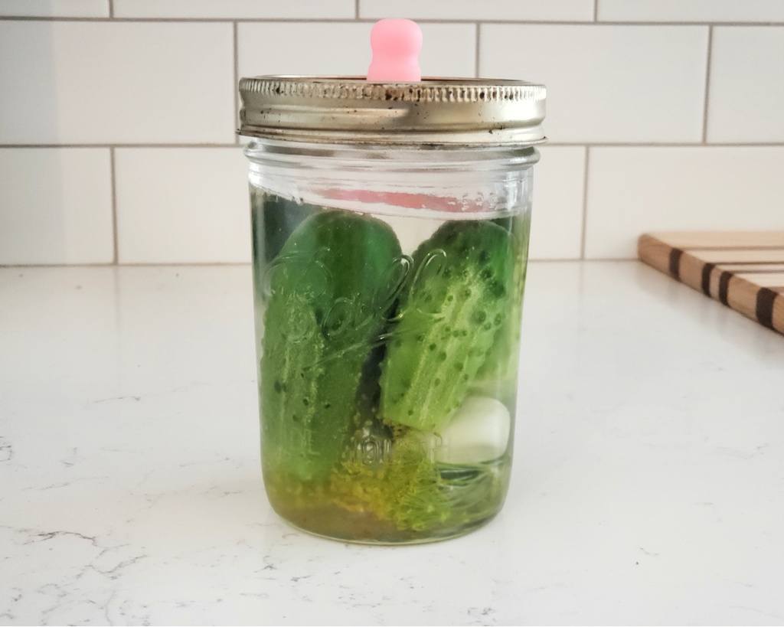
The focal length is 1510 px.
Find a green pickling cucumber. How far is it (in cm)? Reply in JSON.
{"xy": [320, 337], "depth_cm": 44.4}
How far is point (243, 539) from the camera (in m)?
0.466
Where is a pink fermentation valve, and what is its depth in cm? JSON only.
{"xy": [395, 52], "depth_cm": 44.9}
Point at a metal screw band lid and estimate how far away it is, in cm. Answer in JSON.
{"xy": [393, 111], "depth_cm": 41.9}
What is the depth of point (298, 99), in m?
0.427
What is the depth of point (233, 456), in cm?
53.9
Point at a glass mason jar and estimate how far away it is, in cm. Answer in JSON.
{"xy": [387, 296], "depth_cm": 43.6}
